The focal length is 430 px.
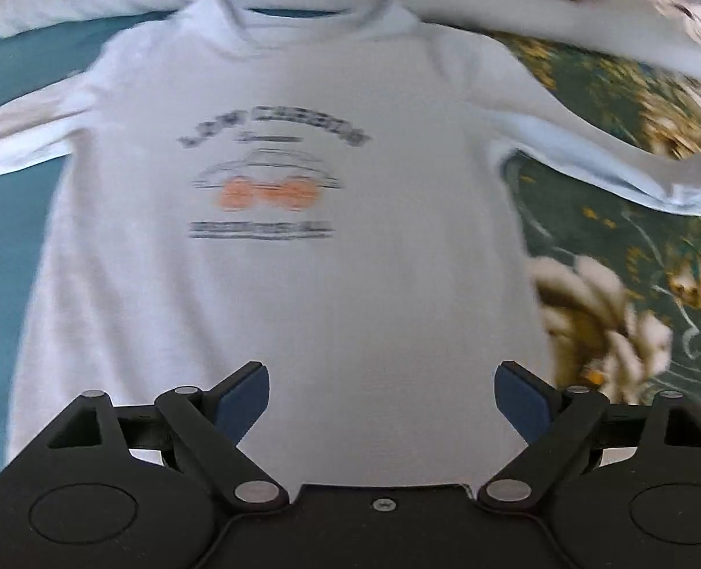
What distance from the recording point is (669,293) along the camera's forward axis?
0.907 feet

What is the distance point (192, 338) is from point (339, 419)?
94 mm

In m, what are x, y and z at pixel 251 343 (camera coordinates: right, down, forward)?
(-0.056, 0.033, 0.237)

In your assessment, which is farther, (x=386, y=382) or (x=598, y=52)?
(x=598, y=52)

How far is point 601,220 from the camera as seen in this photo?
296mm

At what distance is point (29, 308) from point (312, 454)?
8.25 inches

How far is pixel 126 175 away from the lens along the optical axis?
0.27 metres

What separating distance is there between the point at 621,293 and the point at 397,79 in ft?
0.82

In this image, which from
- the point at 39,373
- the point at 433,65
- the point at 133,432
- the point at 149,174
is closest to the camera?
the point at 133,432

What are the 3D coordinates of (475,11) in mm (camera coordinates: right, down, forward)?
(120, -273, 352)

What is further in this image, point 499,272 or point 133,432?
point 499,272

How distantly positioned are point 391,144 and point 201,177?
5.46 inches

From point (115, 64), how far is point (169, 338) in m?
0.25

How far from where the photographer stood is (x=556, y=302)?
10.43 inches

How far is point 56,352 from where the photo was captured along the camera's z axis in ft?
0.71

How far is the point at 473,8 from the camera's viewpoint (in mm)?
351

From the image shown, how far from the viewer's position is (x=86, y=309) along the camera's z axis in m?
0.23

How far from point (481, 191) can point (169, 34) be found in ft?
1.02

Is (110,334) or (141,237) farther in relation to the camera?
(141,237)

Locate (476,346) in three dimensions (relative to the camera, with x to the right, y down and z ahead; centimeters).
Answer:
(7.6, 3.8, 25.0)

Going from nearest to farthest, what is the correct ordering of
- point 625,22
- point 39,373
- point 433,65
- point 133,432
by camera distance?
point 133,432, point 39,373, point 433,65, point 625,22

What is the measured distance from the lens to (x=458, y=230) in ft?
0.92

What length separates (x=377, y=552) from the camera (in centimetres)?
5.0
